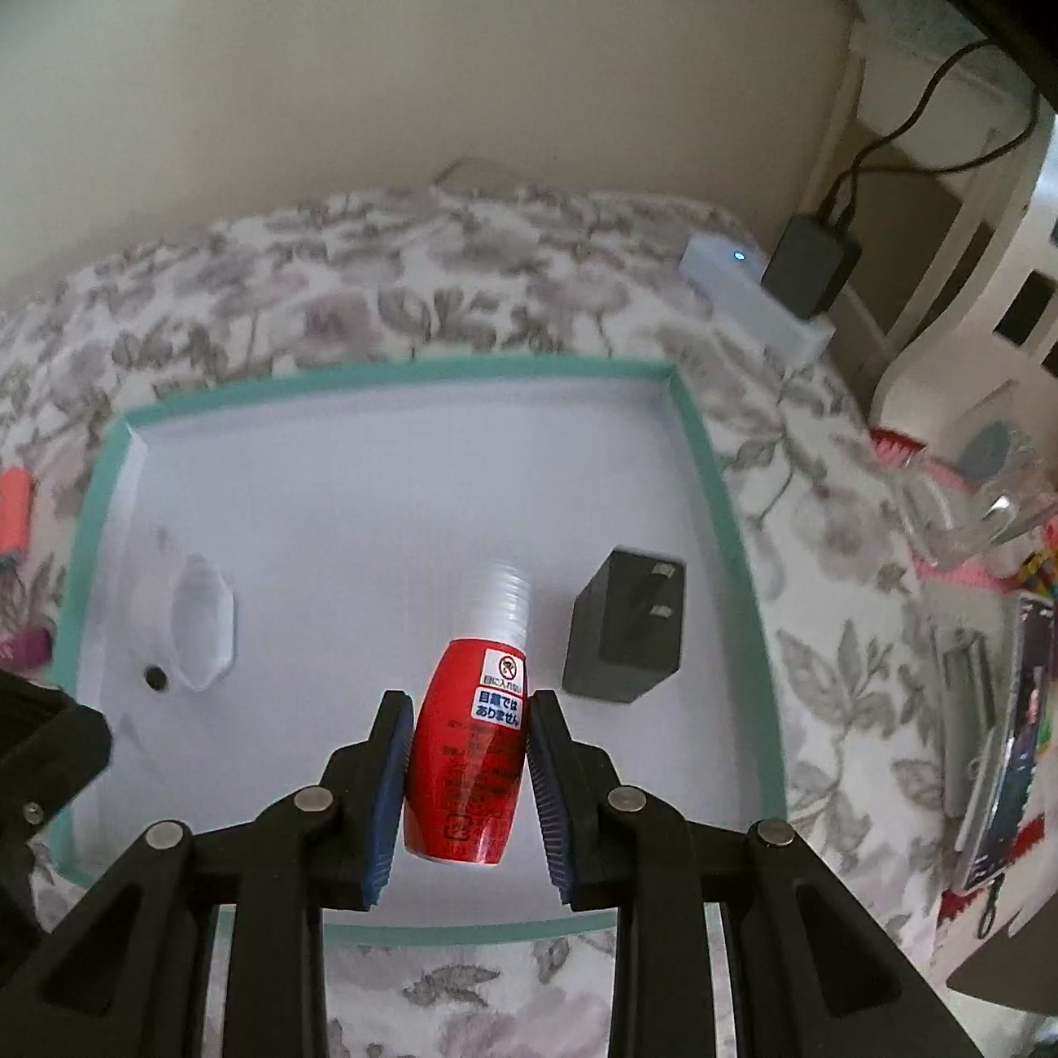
Query: is the red glue bottle thinner than 13 mm across
(A) Yes
(B) No
Result: B
Query: In this picture, how far from the camera is the red glue bottle?
(A) 104 mm
(B) 147 mm
(C) 74 mm
Result: A
